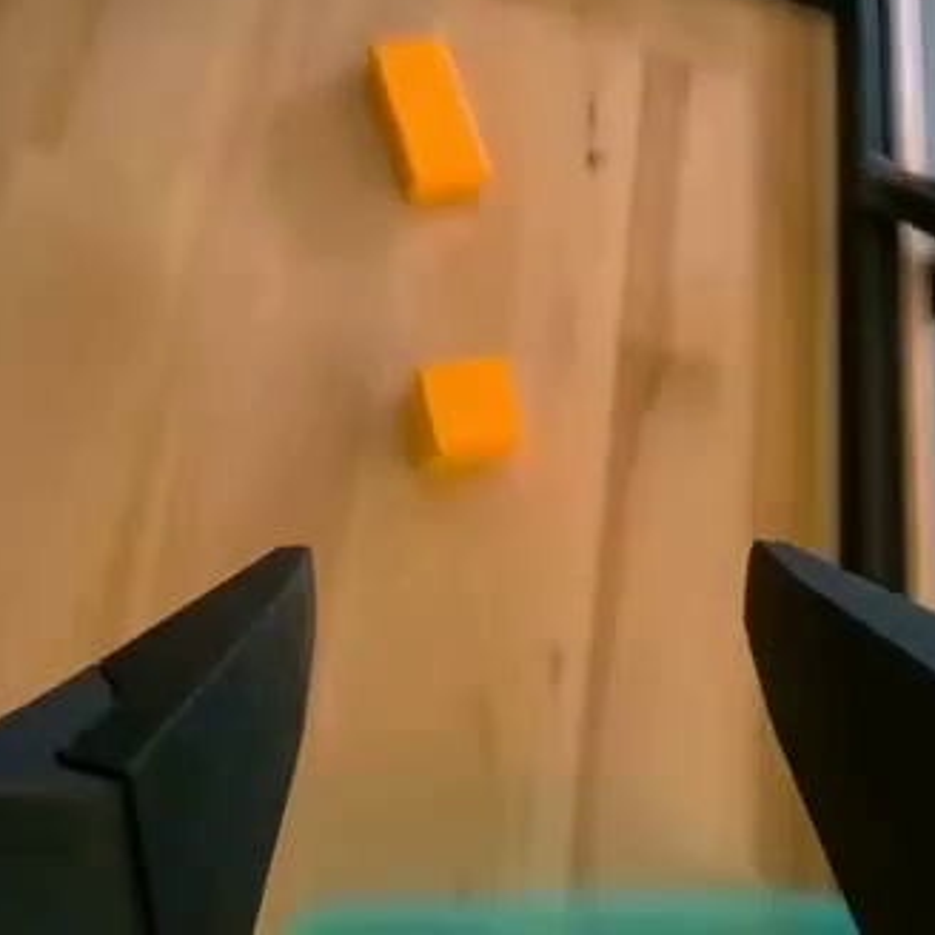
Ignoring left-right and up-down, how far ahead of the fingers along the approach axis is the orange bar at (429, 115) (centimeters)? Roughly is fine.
26 centimeters ahead.
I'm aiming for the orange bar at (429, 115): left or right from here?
That's left.
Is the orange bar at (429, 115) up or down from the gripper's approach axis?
Go up.
